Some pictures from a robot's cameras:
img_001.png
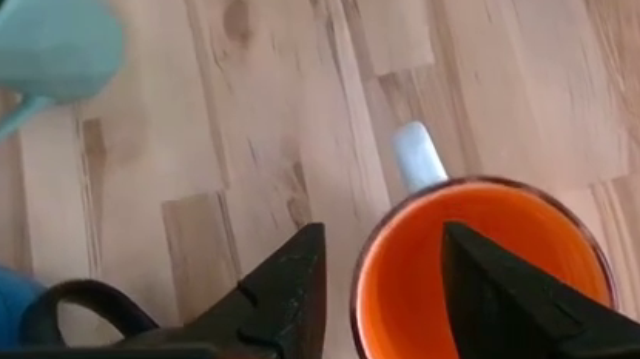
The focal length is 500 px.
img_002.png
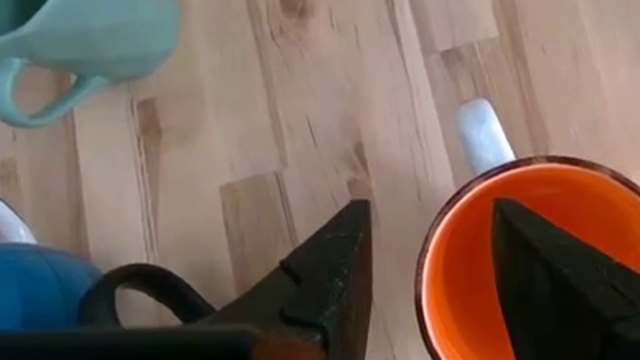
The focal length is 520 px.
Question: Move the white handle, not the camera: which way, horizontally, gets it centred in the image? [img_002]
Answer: left

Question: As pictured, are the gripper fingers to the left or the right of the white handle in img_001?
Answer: left

